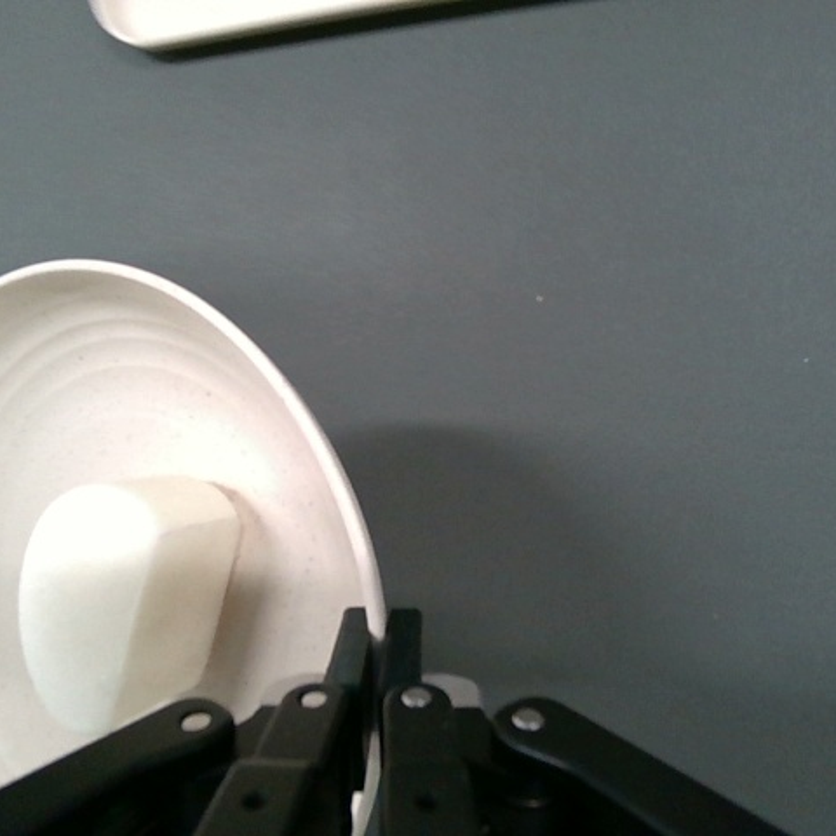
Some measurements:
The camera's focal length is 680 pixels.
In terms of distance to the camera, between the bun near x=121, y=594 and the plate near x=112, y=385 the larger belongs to the plate.
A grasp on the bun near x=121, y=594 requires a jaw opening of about 5 cm.
